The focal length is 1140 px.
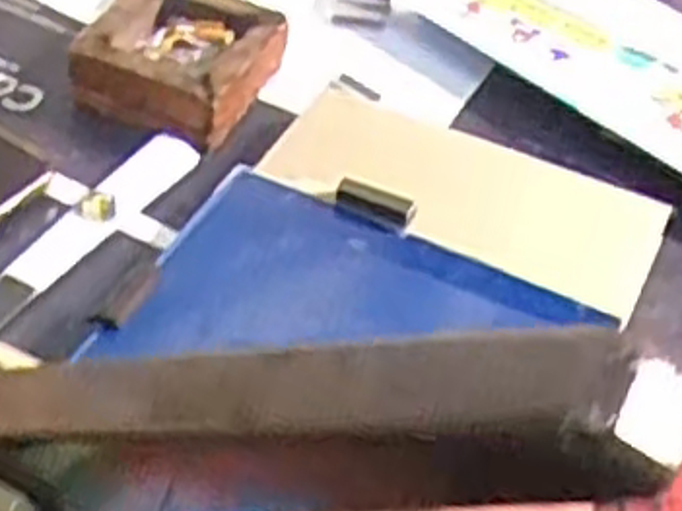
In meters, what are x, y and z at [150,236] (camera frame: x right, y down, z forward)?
(-0.101, -0.010, 0.603)

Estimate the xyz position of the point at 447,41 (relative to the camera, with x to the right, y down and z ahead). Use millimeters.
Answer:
(67, -134, 723)

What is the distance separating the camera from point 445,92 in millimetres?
722

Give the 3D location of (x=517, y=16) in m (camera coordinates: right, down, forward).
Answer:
(0.112, -0.153, 0.737)

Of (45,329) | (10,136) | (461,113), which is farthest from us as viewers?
(461,113)

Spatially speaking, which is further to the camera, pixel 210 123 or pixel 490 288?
pixel 210 123

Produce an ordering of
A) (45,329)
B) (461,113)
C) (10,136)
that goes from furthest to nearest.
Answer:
(461,113) → (10,136) → (45,329)

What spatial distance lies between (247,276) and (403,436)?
0.341 m

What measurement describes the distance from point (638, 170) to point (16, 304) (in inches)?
13.51

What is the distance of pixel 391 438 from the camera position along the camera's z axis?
215 mm

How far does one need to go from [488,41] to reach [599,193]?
5.41 inches

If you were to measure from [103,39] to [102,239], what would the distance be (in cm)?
13.5

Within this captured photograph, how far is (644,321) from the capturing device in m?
0.595

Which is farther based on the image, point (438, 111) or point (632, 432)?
point (438, 111)

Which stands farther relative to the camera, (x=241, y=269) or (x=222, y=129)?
(x=222, y=129)

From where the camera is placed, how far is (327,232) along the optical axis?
579mm

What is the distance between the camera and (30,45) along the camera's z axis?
720mm

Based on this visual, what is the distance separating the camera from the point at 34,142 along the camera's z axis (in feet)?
2.042

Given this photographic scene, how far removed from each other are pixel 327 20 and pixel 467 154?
166 millimetres

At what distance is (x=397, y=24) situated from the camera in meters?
0.740

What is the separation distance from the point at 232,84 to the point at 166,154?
0.054m

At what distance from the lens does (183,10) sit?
0.694 m

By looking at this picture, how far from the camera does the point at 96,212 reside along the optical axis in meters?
0.600
